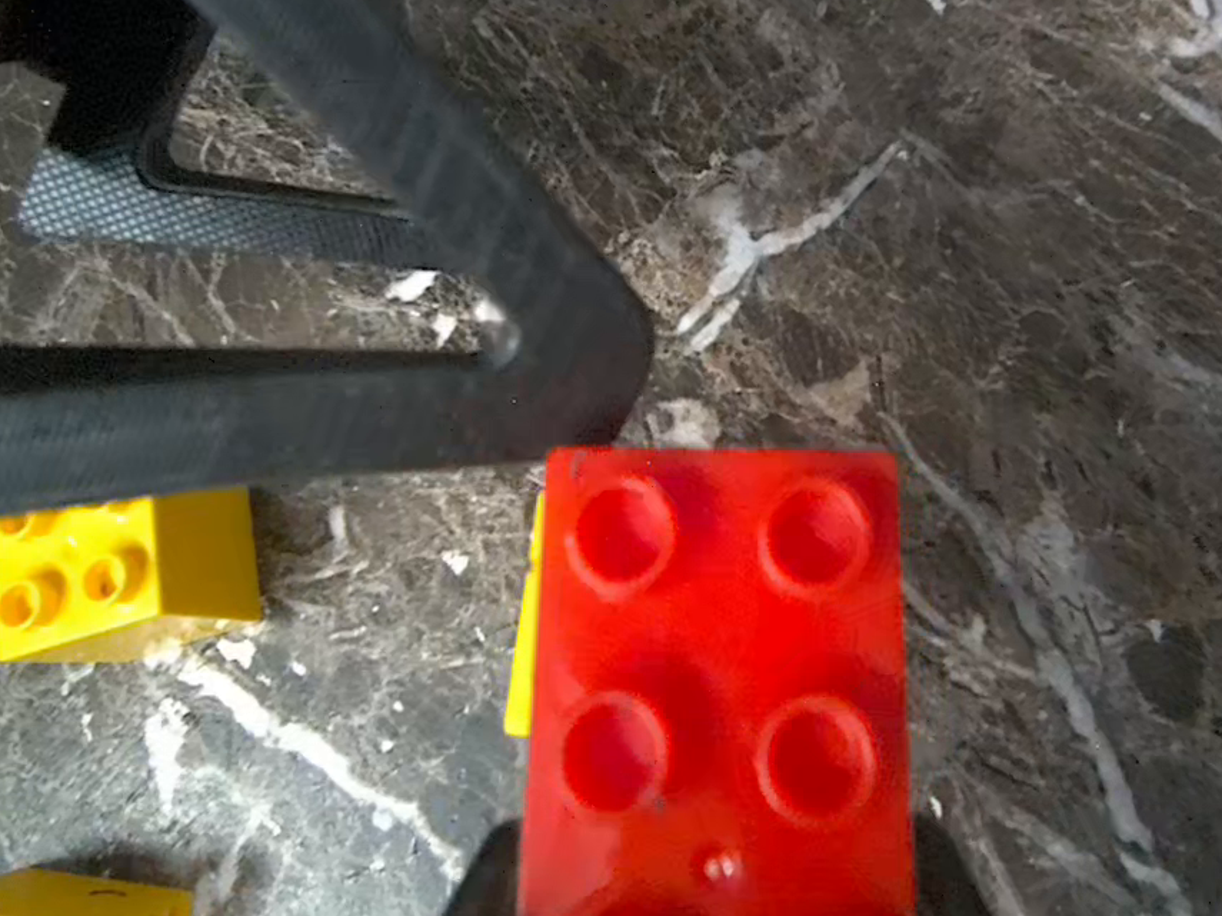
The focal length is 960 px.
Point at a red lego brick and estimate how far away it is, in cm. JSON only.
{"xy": [716, 816], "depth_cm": 7.5}
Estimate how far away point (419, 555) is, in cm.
21.7
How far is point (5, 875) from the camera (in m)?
0.196
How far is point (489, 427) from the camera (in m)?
0.091
